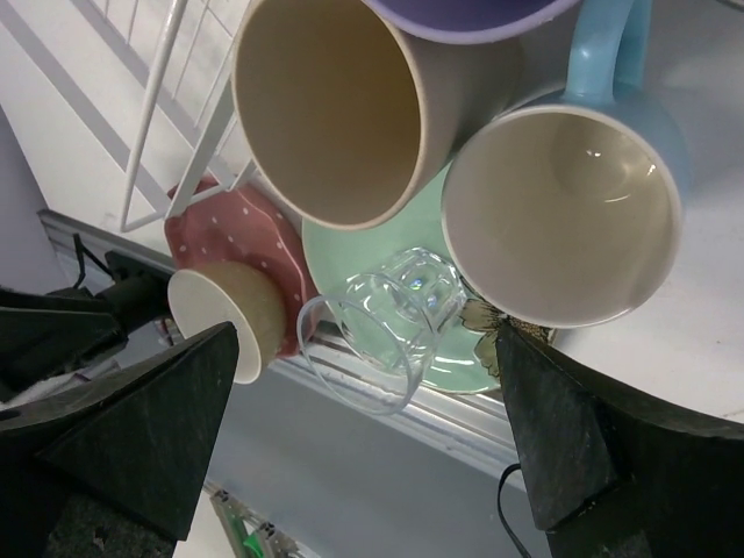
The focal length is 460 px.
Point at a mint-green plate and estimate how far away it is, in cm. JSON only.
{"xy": [340, 255], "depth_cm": 36.0}
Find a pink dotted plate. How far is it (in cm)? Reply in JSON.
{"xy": [236, 226], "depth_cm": 42.4}
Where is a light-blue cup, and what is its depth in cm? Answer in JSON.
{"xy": [562, 200], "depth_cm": 23.6}
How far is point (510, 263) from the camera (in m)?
0.19
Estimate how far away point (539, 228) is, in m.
0.22
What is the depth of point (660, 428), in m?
0.07
